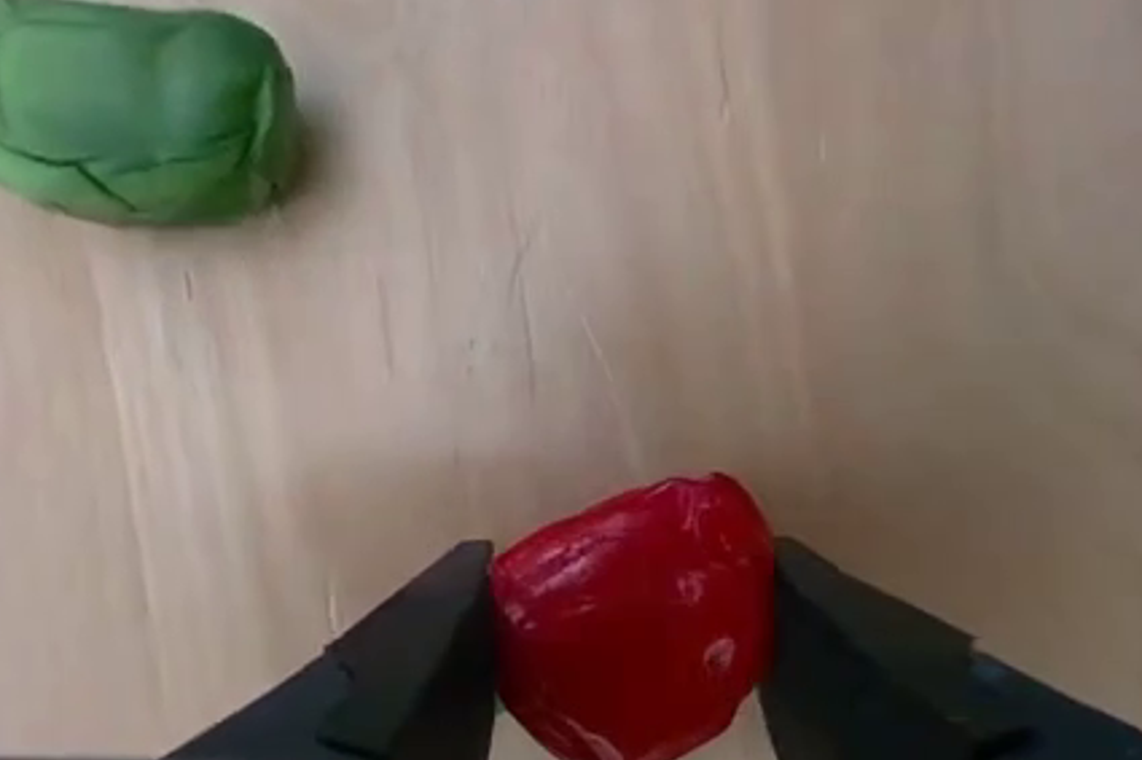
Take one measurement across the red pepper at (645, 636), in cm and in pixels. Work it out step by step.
Actual span: about 2.9 cm
Opposite edges: (588, 511), (695, 746)
Span in the image = sqrt((695 - 588)^2 + (746 - 511)^2) = 258 px
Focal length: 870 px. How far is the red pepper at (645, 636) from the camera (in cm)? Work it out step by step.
Distance = focal length * actual span / span in the image = 870 * 2.9 / 258 = 9.8 cm
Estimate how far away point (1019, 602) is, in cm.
11.1
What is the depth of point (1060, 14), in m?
0.107
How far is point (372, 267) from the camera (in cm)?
11.5
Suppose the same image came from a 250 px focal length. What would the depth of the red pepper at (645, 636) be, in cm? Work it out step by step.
Distance = focal length * actual span / span in the image = 250 * 2.9 / 258 = 2.8 cm
